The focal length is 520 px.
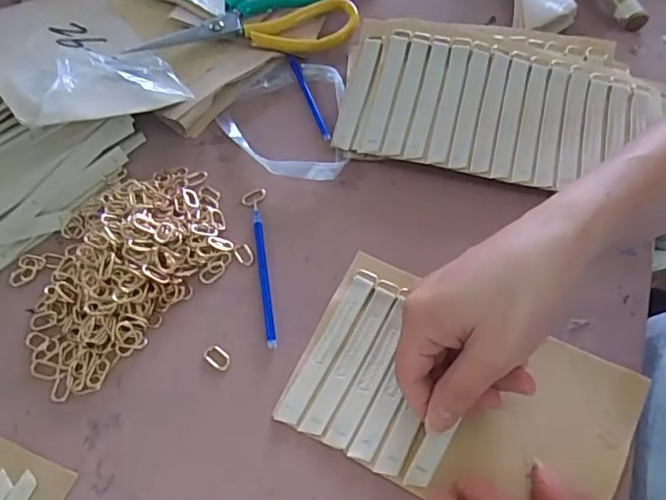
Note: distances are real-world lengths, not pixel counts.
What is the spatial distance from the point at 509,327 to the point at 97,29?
1.325ft

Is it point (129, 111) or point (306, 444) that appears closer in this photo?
point (306, 444)

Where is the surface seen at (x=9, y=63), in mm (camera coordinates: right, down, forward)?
(-228, -132, 379)

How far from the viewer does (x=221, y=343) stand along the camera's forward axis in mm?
324

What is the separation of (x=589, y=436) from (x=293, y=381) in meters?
0.171

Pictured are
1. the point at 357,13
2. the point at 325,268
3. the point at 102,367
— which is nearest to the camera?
the point at 102,367

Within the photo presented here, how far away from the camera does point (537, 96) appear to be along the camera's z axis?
15.15 inches

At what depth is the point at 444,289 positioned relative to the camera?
0.259 metres

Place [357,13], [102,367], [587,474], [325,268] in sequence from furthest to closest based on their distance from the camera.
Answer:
1. [357,13]
2. [325,268]
3. [102,367]
4. [587,474]

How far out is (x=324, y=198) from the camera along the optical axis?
0.377 meters

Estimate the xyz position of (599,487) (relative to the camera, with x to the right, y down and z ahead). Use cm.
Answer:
(14.4, 12.9, 28.0)

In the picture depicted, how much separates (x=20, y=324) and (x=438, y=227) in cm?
27.5

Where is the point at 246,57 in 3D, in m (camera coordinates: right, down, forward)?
(-0.071, -0.159, 0.434)

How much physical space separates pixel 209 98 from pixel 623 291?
1.074 feet

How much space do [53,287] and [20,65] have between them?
0.164m

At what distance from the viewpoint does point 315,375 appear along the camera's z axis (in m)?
0.311

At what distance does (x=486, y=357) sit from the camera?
247 millimetres

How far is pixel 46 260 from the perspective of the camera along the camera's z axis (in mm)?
352

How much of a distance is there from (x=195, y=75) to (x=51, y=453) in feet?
0.930

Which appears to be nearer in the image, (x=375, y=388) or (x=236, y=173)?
(x=375, y=388)

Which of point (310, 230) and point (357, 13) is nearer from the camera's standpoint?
point (310, 230)

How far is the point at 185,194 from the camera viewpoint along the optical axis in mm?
373

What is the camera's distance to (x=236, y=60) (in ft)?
1.417
